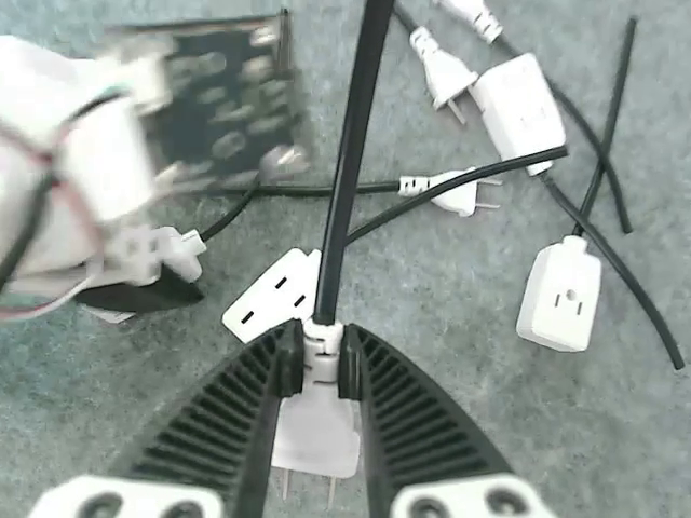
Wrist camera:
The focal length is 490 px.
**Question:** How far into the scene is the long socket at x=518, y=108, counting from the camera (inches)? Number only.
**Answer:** 10

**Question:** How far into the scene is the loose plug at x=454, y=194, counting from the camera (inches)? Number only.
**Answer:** 10

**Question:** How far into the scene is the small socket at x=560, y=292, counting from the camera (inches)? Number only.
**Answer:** 9

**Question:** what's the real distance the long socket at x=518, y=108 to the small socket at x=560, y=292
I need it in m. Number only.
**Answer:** 0.09

